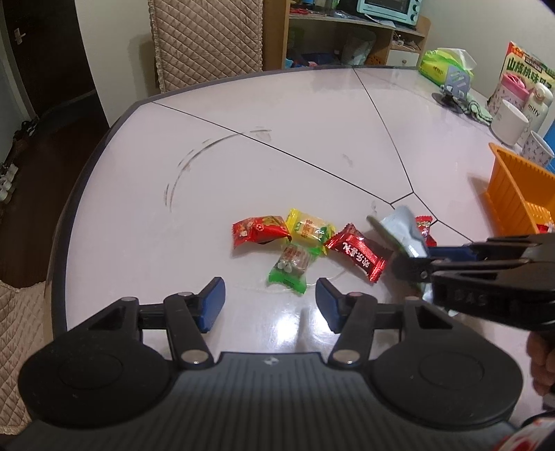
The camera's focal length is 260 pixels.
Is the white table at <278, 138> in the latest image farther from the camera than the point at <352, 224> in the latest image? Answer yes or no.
Yes
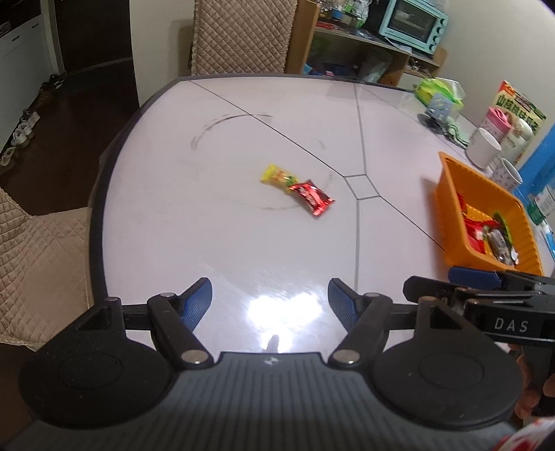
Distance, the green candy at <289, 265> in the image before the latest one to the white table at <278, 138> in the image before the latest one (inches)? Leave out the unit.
7.2
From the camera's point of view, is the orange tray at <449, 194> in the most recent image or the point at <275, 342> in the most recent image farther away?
orange tray at <449, 194> in the most recent image
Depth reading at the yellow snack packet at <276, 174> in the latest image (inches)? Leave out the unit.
13.7
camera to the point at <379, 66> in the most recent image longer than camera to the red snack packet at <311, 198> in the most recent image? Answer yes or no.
Yes
